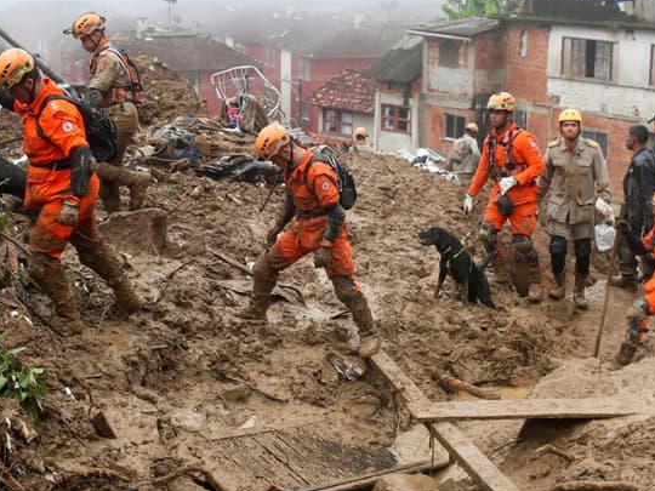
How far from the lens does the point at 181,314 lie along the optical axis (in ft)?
27.0

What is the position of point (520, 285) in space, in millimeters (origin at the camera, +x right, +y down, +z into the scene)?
(1832, 378, 10416)

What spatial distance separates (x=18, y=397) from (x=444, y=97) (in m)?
33.7

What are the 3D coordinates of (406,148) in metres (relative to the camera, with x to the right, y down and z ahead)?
(2.91, -3.56, 40.20)

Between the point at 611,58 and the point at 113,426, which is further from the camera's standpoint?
the point at 611,58

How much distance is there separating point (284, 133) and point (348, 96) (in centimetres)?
3549

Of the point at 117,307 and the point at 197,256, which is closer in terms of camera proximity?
the point at 117,307

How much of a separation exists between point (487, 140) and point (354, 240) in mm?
2048

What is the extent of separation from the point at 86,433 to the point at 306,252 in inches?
109

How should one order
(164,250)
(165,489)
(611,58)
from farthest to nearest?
(611,58)
(164,250)
(165,489)

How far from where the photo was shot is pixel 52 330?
23.7 feet

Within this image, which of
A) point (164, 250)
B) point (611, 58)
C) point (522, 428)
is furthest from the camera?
point (611, 58)

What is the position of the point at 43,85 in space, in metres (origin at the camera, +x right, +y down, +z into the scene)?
(-1.86, -1.05, 7.15)

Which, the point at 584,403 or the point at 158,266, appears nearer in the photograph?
the point at 584,403

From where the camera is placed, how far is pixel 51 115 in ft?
23.0

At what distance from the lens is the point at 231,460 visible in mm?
6382

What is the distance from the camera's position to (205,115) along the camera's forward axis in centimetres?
1513

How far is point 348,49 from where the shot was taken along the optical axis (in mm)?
50744

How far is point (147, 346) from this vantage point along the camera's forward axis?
7521mm

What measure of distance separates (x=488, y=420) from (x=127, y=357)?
93.5 inches

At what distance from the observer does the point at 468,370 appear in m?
8.63

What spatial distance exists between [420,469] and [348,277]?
1.91 meters

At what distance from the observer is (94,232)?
7.50 meters
